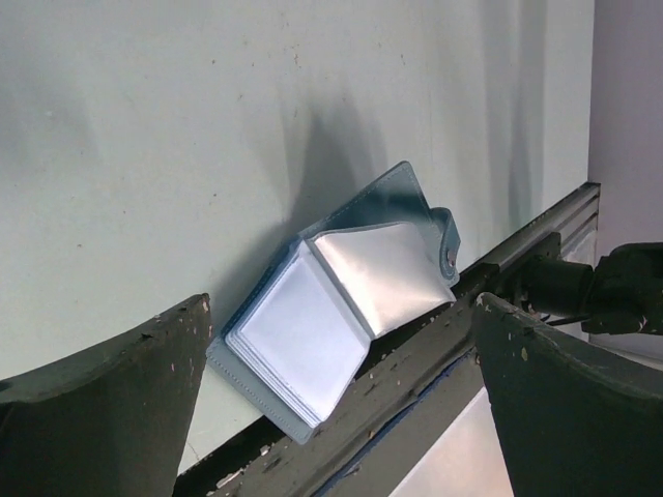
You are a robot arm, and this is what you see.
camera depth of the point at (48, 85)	161 millimetres.
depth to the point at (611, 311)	414 millimetres.
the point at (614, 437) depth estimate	69 millimetres.
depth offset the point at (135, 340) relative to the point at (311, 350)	-152 millimetres.
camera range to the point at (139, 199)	189 millimetres.
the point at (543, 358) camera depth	94 millimetres.
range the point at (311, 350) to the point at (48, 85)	175 millimetres.
